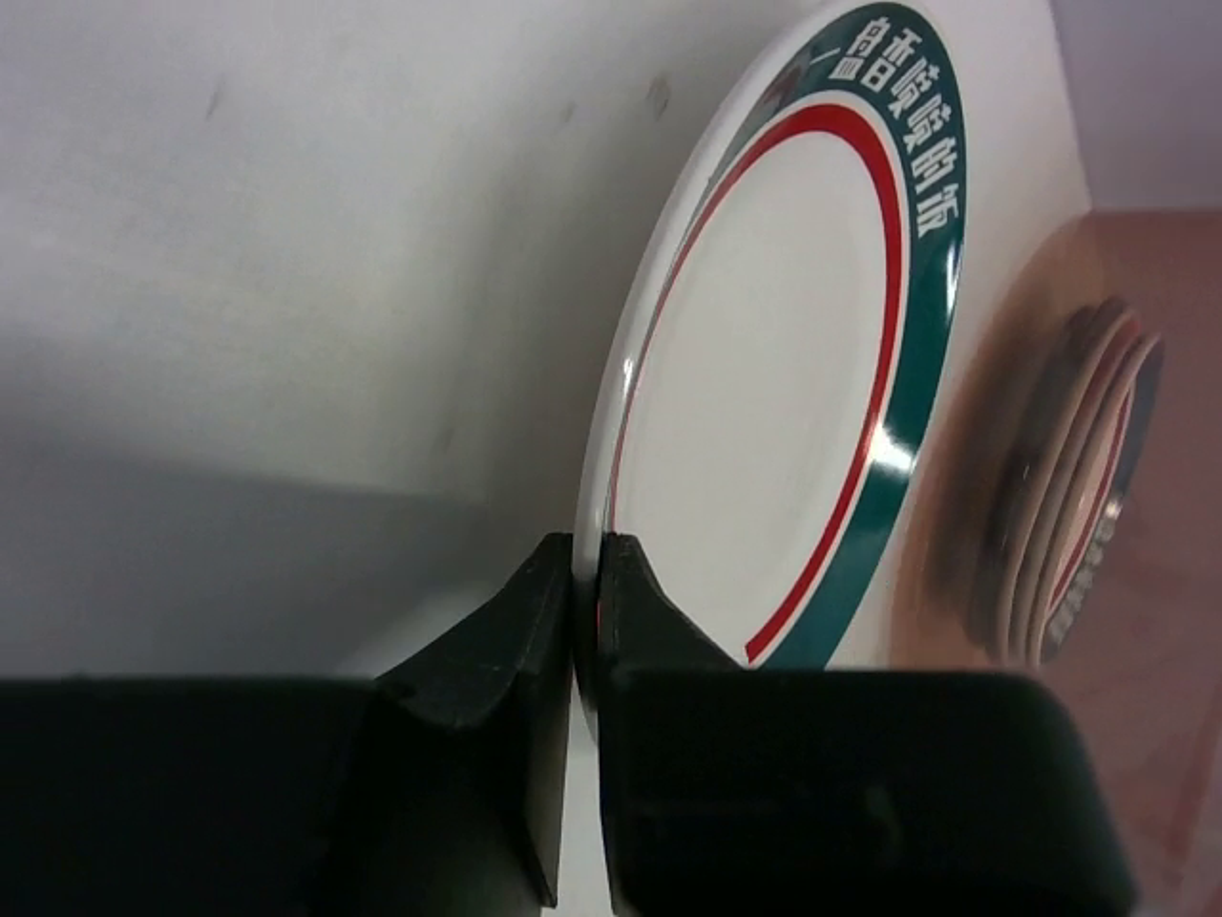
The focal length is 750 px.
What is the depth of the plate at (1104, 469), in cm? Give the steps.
Physical size ≈ 16.9 cm
Edge pixels: (1039, 663), (1148, 336)
Apparent size = sqrt((1148 - 1039)^2 + (663 - 336)^2) = 345 px
Distance from the camera = focal length * physical size / apparent size = 750 * 16.9 / 345 = 36.7 cm
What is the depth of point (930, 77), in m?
0.17
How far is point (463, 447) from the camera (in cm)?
12.8
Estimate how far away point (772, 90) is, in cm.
13.2
